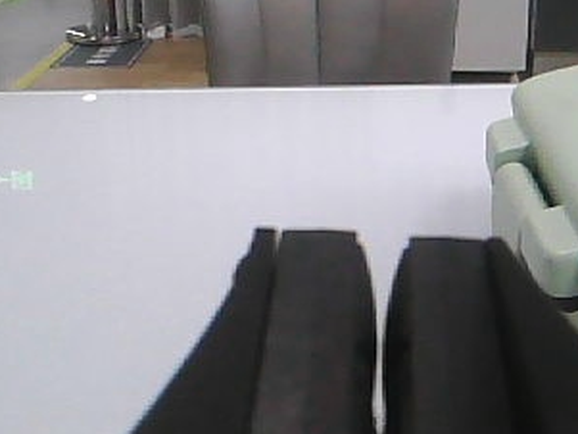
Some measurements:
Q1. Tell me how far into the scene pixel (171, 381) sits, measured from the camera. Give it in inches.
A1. 3.4 in

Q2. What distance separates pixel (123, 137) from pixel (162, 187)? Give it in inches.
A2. 4.6 in

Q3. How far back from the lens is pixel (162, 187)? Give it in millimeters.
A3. 702 mm

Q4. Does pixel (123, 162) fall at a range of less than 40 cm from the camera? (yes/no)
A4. no

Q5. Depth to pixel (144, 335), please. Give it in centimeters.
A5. 52.1 cm

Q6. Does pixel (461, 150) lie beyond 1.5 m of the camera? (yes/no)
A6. no

